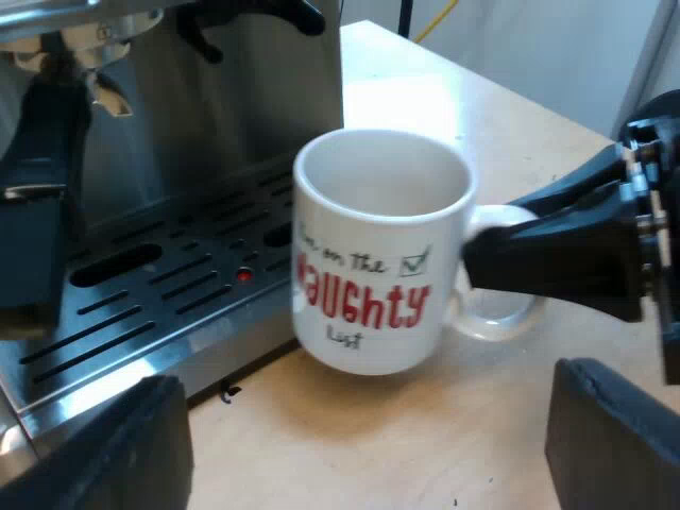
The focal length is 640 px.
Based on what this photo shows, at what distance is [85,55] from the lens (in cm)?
27.4

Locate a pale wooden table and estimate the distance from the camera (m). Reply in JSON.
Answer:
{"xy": [477, 116], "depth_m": 0.681}

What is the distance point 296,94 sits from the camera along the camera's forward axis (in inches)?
18.26

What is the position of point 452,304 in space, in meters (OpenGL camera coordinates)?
(0.050, -0.016, -0.314)

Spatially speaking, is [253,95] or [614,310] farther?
[253,95]

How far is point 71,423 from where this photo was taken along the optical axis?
0.312 meters

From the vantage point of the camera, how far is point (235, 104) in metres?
0.432

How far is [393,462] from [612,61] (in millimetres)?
1148

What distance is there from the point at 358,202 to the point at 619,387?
23.9 centimetres

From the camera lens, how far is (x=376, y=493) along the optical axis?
35.0 centimetres

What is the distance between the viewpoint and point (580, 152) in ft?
2.095

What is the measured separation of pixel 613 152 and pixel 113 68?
0.871ft

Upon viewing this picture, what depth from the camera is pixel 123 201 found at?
1.356 feet

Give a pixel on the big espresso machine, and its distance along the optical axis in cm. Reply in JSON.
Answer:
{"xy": [223, 116], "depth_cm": 43.0}

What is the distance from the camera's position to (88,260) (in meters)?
0.388

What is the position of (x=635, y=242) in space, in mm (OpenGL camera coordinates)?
(106, 10, -239)

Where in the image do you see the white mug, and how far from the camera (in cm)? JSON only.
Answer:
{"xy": [377, 255], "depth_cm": 26.6}

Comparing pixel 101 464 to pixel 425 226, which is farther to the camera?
pixel 425 226

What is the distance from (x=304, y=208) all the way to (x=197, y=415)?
0.546 ft
